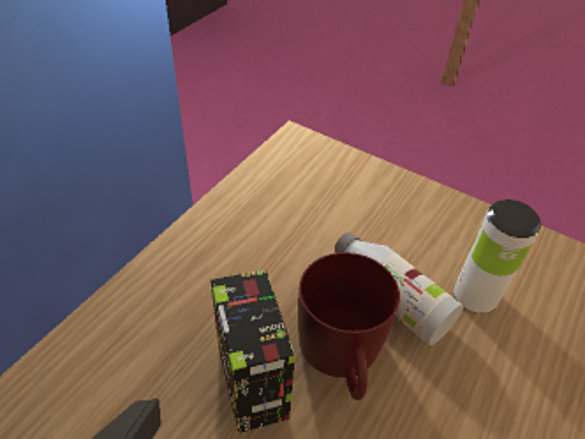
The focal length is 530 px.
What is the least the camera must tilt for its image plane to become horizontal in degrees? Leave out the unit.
45
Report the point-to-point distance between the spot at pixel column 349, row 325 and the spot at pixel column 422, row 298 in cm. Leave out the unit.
8.5
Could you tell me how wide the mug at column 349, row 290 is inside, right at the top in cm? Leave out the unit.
9.2
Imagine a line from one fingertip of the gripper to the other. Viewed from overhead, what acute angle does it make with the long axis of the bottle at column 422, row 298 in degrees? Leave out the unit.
45
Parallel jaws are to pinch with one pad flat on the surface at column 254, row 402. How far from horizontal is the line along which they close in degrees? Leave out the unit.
0
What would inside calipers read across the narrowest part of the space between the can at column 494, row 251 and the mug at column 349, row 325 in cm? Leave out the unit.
10.2
